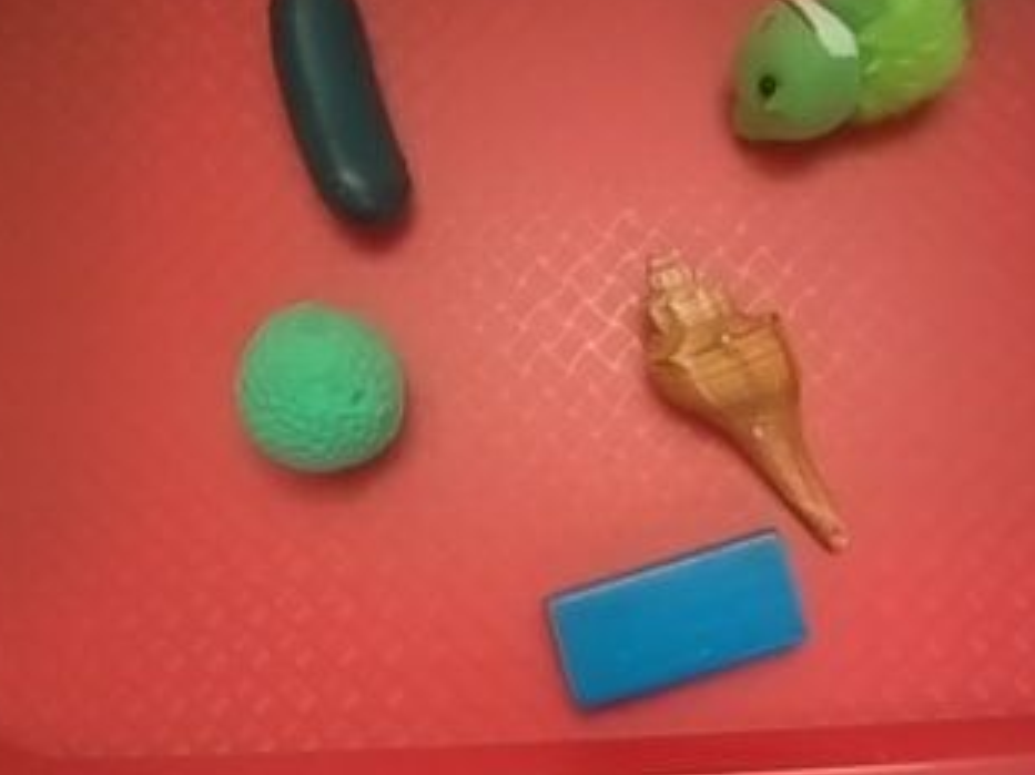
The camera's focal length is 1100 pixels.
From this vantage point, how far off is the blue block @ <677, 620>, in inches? 10.8
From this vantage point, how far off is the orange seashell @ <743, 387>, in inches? 10.5
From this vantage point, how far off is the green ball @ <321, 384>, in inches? 10.0
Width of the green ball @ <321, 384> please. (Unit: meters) 0.038
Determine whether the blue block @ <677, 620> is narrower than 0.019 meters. No
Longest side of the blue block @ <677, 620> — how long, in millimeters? 62
